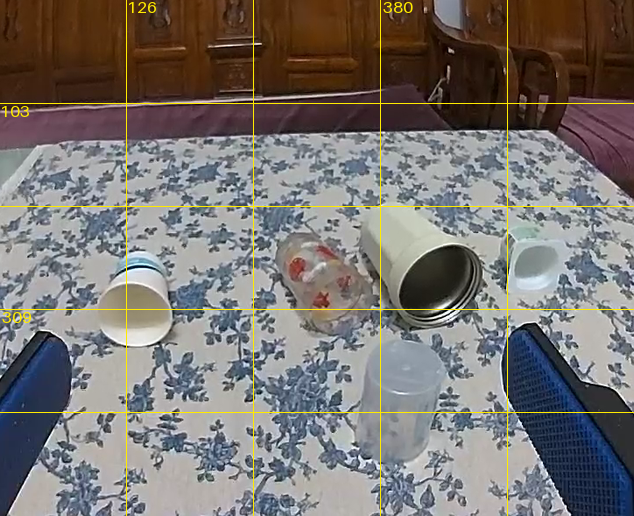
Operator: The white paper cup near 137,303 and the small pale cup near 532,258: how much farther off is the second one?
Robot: Roughly 8.1 centimeters.
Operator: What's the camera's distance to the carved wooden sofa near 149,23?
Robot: Estimated at 141.4 centimeters.
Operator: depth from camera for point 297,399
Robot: 44.6 centimeters from the camera.
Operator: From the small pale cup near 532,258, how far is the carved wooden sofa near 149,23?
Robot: They're about 131.7 centimeters apart.
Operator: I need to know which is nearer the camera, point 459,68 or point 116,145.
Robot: Point 116,145.
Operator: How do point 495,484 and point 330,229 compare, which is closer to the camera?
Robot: Point 495,484 sits closer.
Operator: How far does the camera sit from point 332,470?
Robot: 38.8 centimeters, roughly.
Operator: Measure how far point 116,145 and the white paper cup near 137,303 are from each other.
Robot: Estimated: 50.8 centimeters.
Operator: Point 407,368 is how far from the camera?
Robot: Somewhere near 37.0 centimeters.
